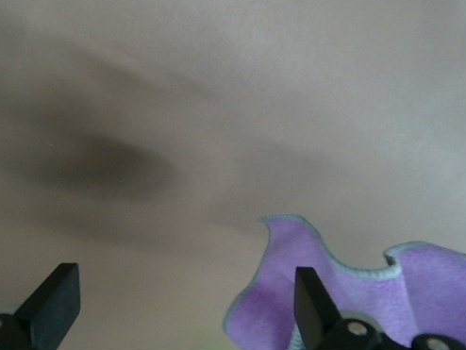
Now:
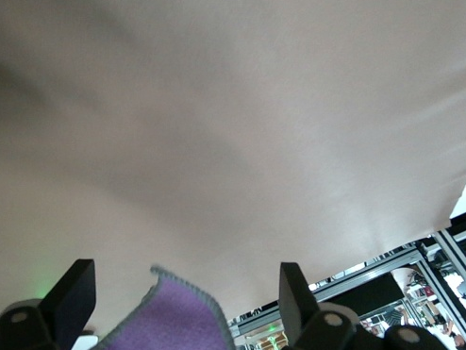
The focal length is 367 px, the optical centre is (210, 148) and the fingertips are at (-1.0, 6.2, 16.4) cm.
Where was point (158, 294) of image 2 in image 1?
[272, 238]
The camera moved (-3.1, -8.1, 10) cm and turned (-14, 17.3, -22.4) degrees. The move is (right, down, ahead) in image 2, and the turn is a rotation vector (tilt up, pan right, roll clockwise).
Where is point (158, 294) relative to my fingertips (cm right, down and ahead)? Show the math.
Match in image 1: (272, 238)
Lens distortion: small
With the camera's turn undone = (272, 238) rotated by (14, -17.3, 22.4) degrees = (142, 143)
Shift in y = 143 − 294 = -151 px
Pixels from centre = 143 − 148 = -5 px
Depth = (focal length × move down − pixels from centre × move ahead) ÷ shift = (367 × (-8.1) − (-5) × 10) ÷ (-151) = (-2972.7 − (-50)) ÷ (-151) = -2922.7 ÷ (-151) = 19.4 cm
Right of the camera = (x − centre x) × depth ÷ focal length = (158 − 210) × 19.4 ÷ 367 = -2.7 cm
Down from the camera = (y − centre y) × depth ÷ focal length = (294 − 148) × 19.4 ÷ 367 = 7.7 cm
From the fingertips = (right, down, depth) − fingertips = (-2.7, 7.7, 19.4) − (-1.0, 6.2, 16.4) = (-1.7, 1.5, 3.0) cm
If I closed now, would that point be between the fingertips? no
